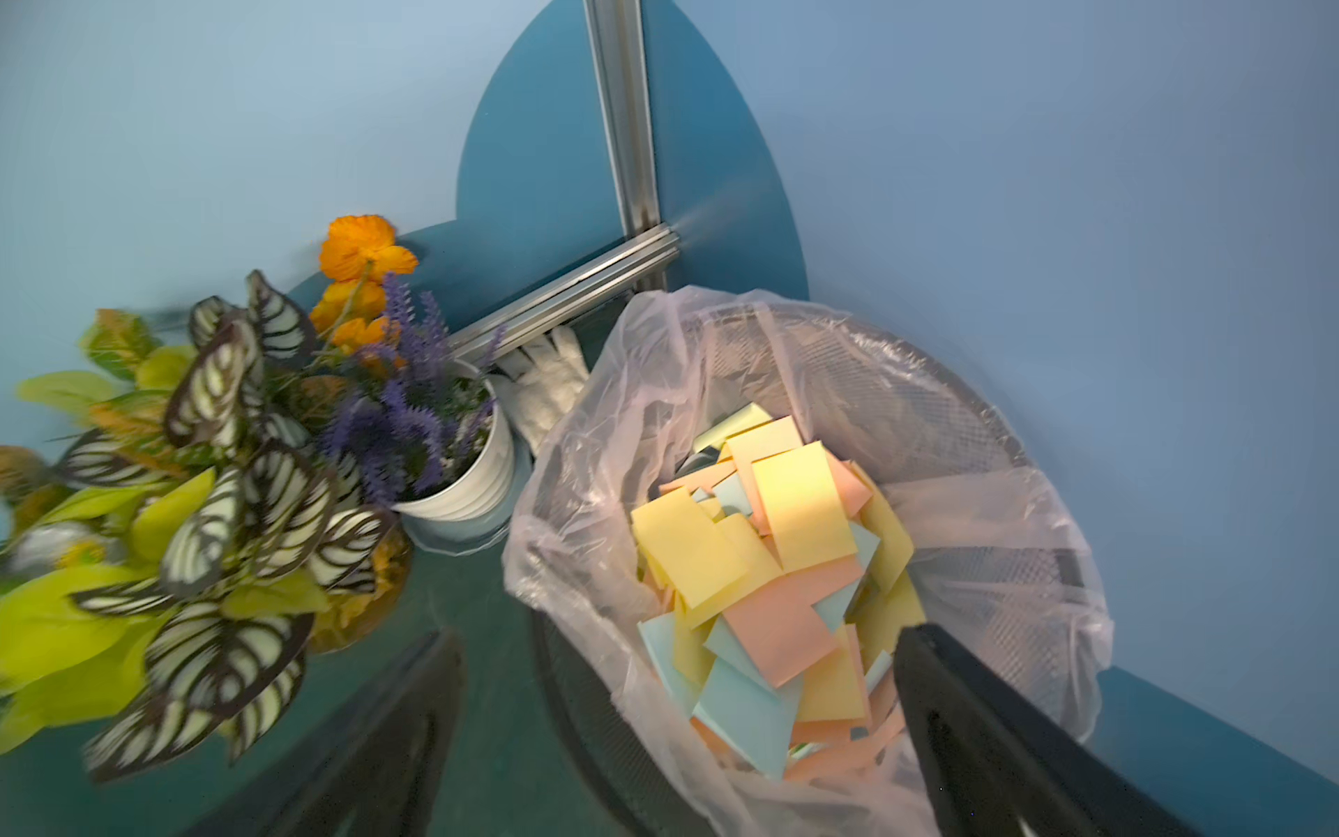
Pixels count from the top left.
* **the yellow sticky note at pixel (x=797, y=489) physical width:** 4.7 cm
* **the pink sticky note at pixel (x=778, y=629) physical width:** 4.6 cm
